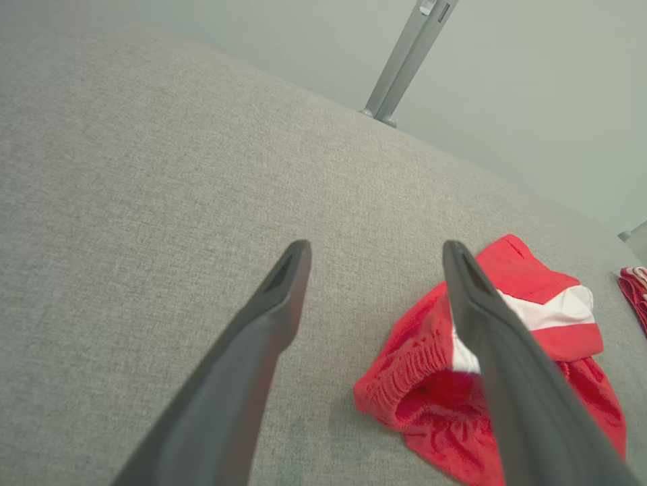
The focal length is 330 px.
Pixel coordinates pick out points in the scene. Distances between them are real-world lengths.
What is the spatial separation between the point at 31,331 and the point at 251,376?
0.163 metres

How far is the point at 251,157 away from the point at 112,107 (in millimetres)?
113

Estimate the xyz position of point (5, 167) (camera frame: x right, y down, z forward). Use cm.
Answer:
(-19.4, -4.6, 21.5)

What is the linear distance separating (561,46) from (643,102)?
0.959 feet

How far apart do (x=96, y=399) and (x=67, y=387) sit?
0.014 m

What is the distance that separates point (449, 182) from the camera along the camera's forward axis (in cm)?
40.1

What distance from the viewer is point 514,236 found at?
0.343 metres

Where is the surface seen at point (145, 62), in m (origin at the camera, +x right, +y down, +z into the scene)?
(-0.172, -0.176, 0.332)

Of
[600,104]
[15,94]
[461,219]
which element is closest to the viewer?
[15,94]

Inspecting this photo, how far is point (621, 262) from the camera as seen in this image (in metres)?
0.478

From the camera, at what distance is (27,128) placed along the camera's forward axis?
238 millimetres

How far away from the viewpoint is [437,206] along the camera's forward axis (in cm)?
35.2

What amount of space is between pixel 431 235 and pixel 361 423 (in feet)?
0.610

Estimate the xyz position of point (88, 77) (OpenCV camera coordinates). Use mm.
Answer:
(-197, -139, 290)

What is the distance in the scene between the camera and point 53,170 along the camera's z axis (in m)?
0.225

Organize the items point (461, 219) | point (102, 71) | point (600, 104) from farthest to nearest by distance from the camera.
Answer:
point (600, 104) → point (461, 219) → point (102, 71)

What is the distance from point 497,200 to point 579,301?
205 millimetres

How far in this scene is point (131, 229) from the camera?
0.218 meters

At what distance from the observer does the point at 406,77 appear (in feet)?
2.306

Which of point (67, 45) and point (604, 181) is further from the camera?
point (604, 181)

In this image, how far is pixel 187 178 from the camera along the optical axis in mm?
256

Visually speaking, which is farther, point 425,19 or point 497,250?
point 425,19

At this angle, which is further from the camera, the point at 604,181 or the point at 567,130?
the point at 604,181
